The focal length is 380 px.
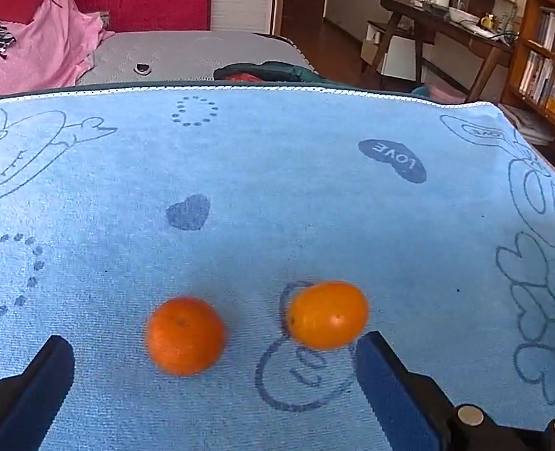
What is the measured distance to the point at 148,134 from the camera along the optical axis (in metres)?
0.326

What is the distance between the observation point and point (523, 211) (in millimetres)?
332

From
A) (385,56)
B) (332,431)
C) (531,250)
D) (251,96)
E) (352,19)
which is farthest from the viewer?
(352,19)

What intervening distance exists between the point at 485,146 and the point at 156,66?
4.500 feet

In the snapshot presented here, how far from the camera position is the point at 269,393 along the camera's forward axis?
17.8 centimetres

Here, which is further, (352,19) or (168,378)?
(352,19)

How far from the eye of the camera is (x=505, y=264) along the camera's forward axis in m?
0.275

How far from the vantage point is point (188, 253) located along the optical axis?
232 millimetres

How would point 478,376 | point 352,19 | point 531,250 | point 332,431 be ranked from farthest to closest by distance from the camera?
point 352,19
point 531,250
point 478,376
point 332,431

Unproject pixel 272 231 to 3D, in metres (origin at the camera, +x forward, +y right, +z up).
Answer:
(0.260, -0.003, -0.004)

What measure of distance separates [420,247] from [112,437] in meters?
0.239

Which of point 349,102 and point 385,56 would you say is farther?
point 385,56

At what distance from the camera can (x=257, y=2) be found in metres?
2.876

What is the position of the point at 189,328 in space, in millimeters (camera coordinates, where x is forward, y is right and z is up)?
(166, -39, -47)

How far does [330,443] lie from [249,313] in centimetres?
8.5

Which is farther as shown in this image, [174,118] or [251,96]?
[251,96]

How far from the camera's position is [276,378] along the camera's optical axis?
185mm

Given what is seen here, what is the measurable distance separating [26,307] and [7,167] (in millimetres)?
150

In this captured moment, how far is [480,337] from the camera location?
0.727 ft

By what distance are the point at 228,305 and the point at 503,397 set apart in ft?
0.608

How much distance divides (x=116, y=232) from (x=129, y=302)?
5.7 cm

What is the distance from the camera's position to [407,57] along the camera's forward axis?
2.583 m

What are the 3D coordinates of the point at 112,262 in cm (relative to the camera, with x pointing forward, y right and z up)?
(21.4, -10.0, -2.3)
